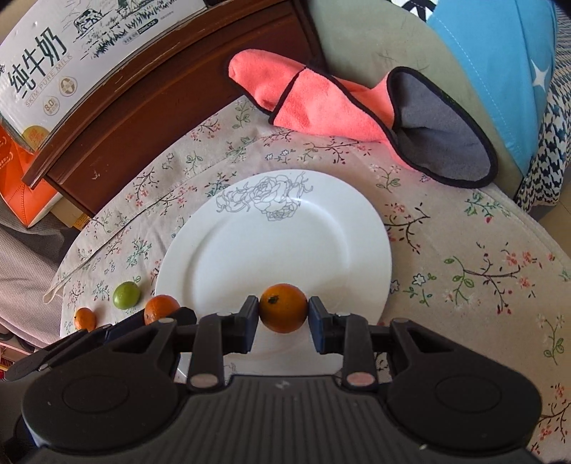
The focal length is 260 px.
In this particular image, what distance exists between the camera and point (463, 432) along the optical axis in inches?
1.29

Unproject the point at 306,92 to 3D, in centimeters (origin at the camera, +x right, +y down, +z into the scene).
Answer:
(3.0, -18.1, 29.2)

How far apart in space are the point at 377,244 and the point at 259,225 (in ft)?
0.363

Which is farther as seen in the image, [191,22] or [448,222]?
[191,22]

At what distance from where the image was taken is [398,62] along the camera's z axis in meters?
0.218

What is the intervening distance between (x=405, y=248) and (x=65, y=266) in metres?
0.514

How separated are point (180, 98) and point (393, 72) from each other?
27.3cm

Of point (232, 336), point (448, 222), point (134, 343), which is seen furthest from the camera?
point (448, 222)

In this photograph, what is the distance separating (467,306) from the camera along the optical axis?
146 mm

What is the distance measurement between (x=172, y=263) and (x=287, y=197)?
0.432 ft

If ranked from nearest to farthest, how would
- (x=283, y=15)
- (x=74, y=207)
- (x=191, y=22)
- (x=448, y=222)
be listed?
(x=448, y=222)
(x=191, y=22)
(x=283, y=15)
(x=74, y=207)

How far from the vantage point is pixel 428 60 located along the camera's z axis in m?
0.176

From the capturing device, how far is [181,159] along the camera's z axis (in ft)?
1.114

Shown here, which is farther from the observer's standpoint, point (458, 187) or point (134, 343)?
point (458, 187)

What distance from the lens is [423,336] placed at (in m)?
0.075

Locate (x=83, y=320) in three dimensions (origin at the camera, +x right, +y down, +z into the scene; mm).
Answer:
(-254, 103, 260)

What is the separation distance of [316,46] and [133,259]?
0.403 meters

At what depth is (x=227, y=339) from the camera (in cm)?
9.5

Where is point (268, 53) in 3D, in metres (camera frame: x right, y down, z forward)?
(-0.017, -0.244, 0.286)

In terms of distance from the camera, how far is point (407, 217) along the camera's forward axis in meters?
0.200

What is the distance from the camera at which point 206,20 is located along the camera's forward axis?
23.3 cm

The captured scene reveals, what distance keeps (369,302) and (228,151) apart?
273mm

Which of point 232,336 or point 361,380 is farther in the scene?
point 232,336
